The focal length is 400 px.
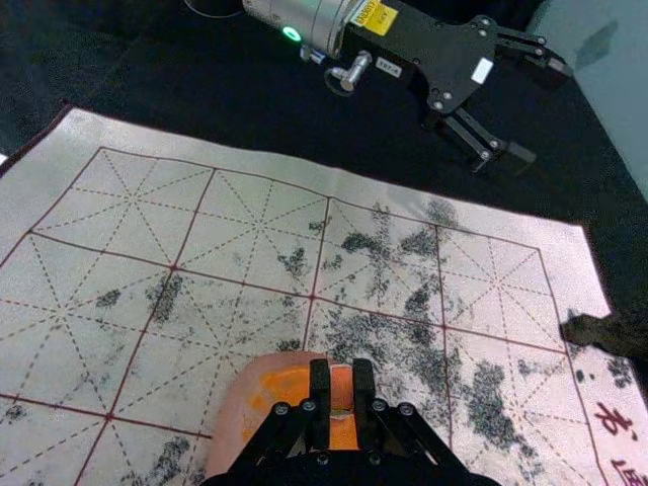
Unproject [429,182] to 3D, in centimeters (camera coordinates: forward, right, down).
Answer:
(38.3, 10.4, -5.8)

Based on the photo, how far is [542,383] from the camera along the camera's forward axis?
0.278 meters

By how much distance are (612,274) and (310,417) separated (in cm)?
34.5

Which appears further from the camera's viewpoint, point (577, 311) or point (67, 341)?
point (577, 311)

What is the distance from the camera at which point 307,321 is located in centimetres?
27.2

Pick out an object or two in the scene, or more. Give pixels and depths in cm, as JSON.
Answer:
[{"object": "pinkish dish", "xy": [241, 400], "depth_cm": 22.0}, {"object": "block", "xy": [343, 383], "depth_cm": 15.8}]

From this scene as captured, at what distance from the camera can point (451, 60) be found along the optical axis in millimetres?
255

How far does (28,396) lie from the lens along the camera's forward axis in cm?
21.3

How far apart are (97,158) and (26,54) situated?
62.4cm

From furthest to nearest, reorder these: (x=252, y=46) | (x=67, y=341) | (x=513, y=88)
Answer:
(x=513, y=88) → (x=252, y=46) → (x=67, y=341)

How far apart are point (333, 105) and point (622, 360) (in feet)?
1.132

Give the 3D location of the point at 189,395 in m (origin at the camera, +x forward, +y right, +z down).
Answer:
(0.229, -0.076, 0.088)

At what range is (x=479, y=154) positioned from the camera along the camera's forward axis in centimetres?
24.3

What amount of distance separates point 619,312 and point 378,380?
0.178m

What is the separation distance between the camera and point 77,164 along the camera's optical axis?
0.315 m

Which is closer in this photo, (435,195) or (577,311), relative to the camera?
(577,311)

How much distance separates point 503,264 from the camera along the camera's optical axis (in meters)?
0.339

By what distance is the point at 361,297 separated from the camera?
292mm
